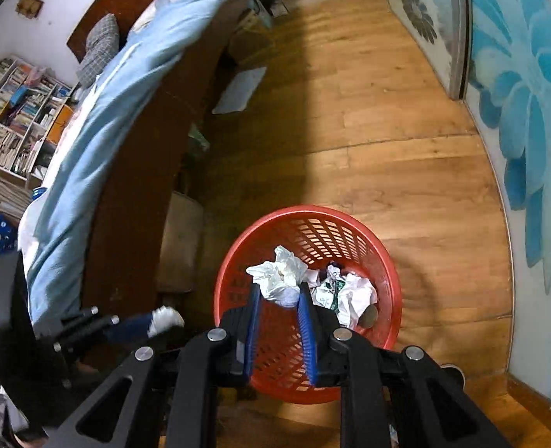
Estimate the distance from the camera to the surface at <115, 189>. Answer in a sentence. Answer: Seen from the camera, the surface at <115, 189> lies at a depth of 29.9 centimetres.
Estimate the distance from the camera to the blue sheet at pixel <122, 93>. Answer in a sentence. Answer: Seen from the camera, the blue sheet at pixel <122, 93> lies at a depth of 28.2 centimetres.
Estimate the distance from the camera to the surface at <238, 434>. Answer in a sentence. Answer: Seen from the camera, the surface at <238, 434> lies at a depth of 49.0 centimetres.
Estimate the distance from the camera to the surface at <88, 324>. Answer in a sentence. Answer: Seen from the camera, the surface at <88, 324> lies at a depth of 14.5 centimetres.
